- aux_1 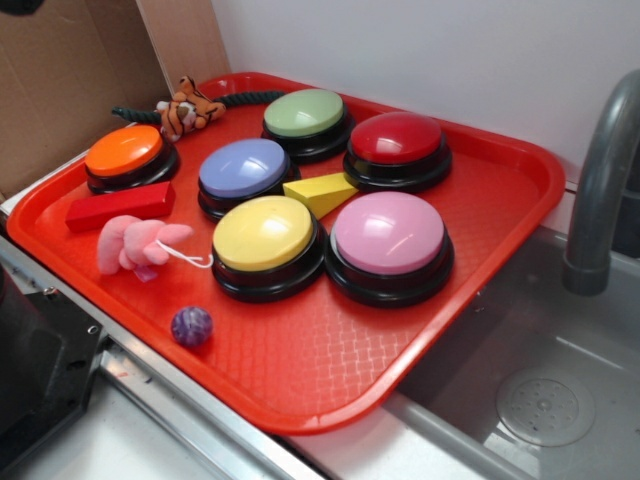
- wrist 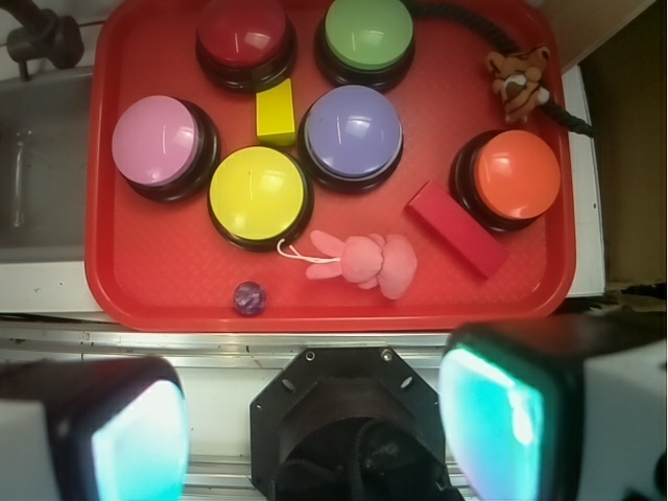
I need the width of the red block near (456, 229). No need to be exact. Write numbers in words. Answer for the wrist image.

Three centimetres

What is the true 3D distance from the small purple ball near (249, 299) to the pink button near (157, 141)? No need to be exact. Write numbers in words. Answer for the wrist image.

Thirteen centimetres

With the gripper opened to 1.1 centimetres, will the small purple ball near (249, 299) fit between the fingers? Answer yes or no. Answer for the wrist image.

No

